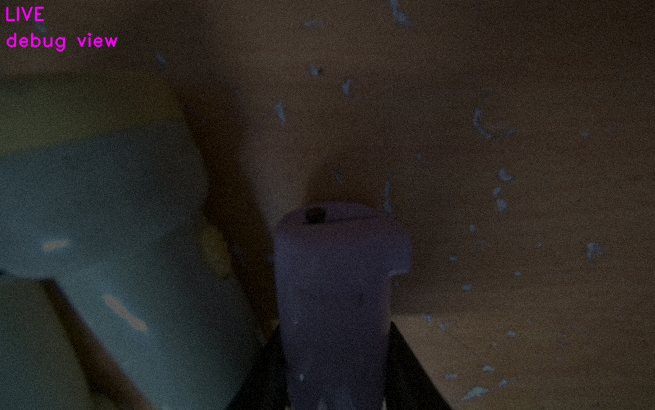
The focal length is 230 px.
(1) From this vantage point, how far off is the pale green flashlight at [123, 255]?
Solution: 2.0 inches.
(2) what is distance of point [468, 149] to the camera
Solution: 3.1 inches.
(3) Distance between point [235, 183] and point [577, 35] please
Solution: 4.6 inches.
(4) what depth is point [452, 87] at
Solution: 2.9 inches.
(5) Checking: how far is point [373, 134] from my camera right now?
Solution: 3.1 inches.
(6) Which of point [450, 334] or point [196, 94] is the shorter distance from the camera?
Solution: Point [196, 94].
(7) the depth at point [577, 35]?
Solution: 2.7 inches.
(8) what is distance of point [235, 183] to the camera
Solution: 3.2 inches.
